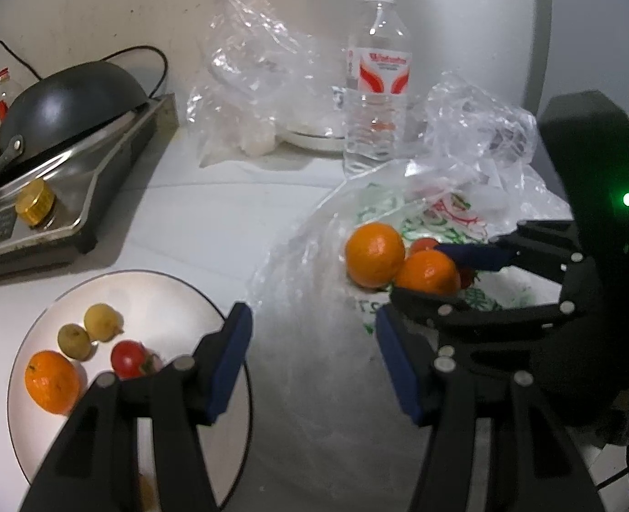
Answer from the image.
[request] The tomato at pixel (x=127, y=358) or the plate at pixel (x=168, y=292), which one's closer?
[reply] The nearer one is the tomato.
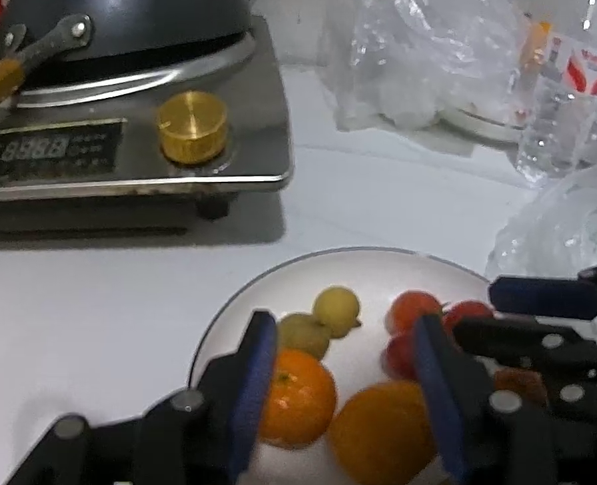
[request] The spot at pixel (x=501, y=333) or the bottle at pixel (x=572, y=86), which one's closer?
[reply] The nearer one is the spot at pixel (x=501, y=333).
